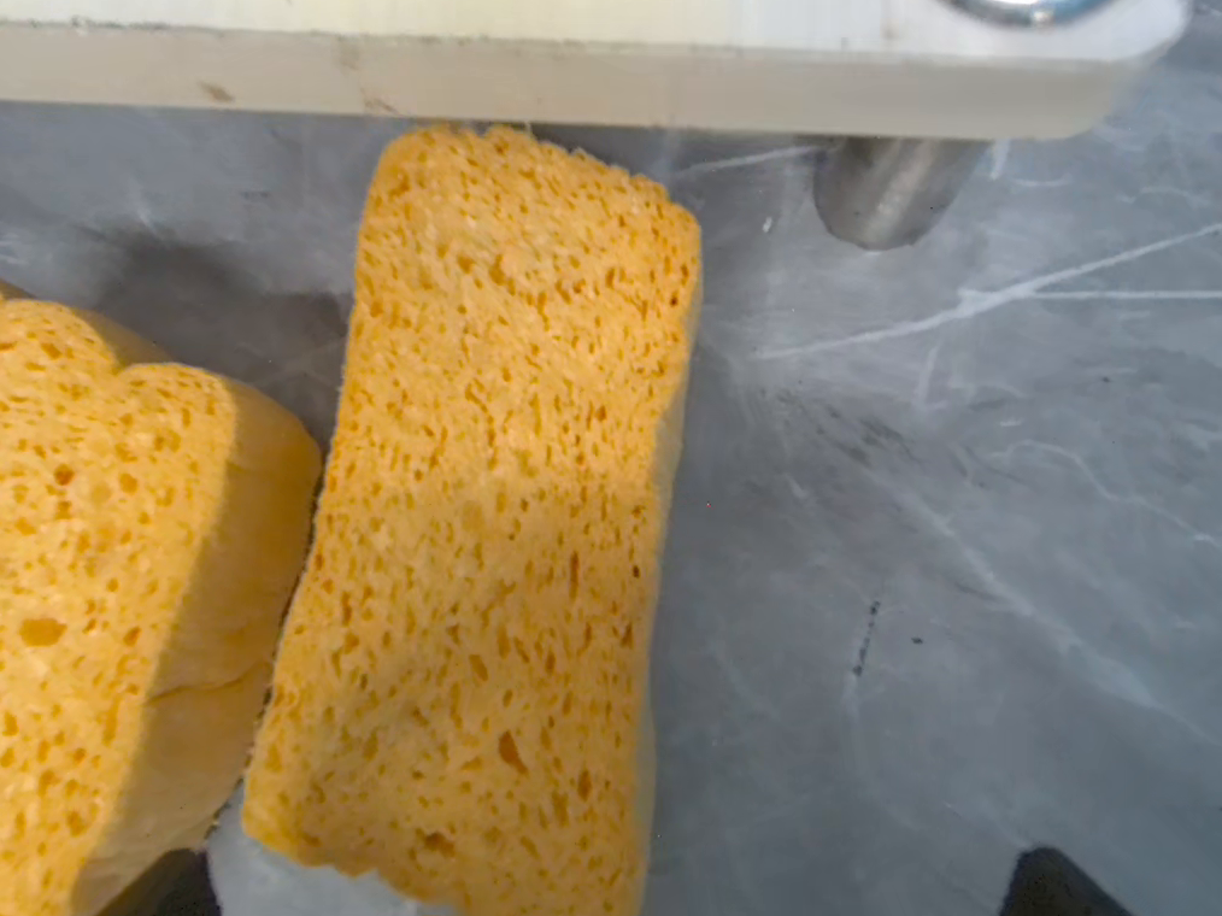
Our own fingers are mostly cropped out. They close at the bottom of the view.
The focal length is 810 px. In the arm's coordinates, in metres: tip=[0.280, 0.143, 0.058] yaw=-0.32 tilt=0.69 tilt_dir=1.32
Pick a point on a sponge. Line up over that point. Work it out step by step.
Sponge: pixel (459, 745)
Spot straight below the gripper: (621, 848)
Offset right in the image ≈ -0.024 m
Offset up in the image ≈ 0.012 m
Image right, in the arm's axes = (cos(yaw), sin(yaw)) = (cos(-0.32), sin(-0.32)) = (0.949, -0.315)
Image up, in the arm's axes = (-sin(yaw), cos(yaw)) = (0.315, 0.949)
Move = offset right × image right + offset up × image up = -0.024 × (0.949, -0.315) + 0.012 × (0.315, 0.949) = (-0.019, 0.019) m
New position = tip + move = (0.280, 0.143) + (-0.019, 0.019) = (0.261, 0.162) m
Distance to move = √((-0.019)² + 0.019²) = 0.027 m
Lined up before moving (within 0.02 m)? 0.027 ≥ 0.02, so no
